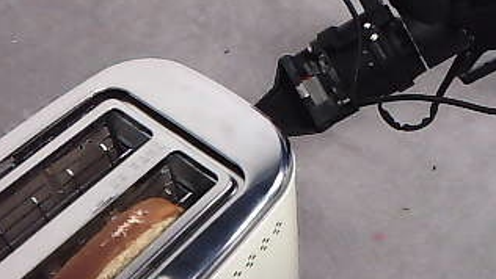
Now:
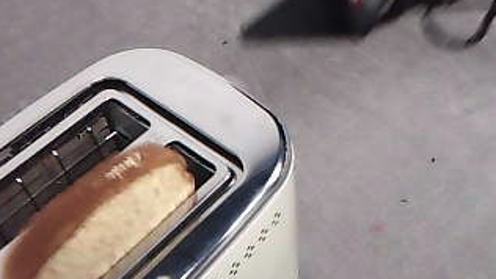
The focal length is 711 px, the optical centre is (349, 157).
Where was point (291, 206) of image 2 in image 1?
[292, 215]
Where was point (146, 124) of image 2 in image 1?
[148, 134]
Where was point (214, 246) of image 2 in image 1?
[215, 256]
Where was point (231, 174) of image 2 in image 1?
[233, 184]
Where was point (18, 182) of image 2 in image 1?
[21, 192]
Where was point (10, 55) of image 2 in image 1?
[12, 65]
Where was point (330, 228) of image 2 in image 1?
[331, 236]
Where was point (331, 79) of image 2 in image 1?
hidden
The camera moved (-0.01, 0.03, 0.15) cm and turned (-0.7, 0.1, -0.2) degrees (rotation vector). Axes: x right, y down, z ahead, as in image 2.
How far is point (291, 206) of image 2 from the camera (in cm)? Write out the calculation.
Same point in image 1: (292, 215)
Lens distortion: small
With the camera's turn undone = (292, 215) rotated by (0.7, -0.1, 0.2) degrees = (291, 206)
Disparity in x = 291 − 291 = 0 px, too small to triangulate
Depth by eye ≈ 45.2 cm
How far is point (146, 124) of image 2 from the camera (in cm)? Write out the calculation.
Same point in image 1: (148, 134)
Lens distortion: small
With the camera's turn undone = (148, 134) rotated by (0.7, -0.1, 0.2) degrees = (147, 125)
Disparity in x = 147 − 146 = 1 px, too small to triangulate
Depth by eye ≈ 43.2 cm
